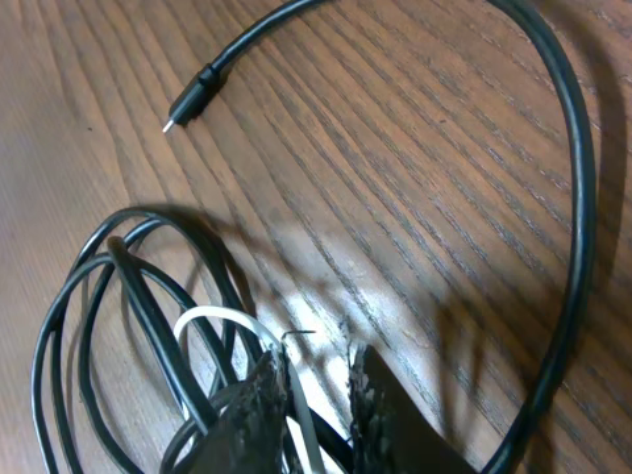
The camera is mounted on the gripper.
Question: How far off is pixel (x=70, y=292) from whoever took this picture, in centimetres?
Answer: Pixel (x=70, y=292) sits about 20.2 cm away.

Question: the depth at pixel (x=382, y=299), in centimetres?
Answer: Looks like 13.2 cm.

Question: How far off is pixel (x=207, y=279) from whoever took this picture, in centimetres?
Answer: I'd say 16.9 cm.

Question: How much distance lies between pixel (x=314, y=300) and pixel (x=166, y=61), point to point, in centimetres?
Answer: That's roughly 12.5 cm.

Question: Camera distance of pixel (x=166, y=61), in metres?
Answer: Close to 0.186 m.

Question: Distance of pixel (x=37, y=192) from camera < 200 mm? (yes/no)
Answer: No.

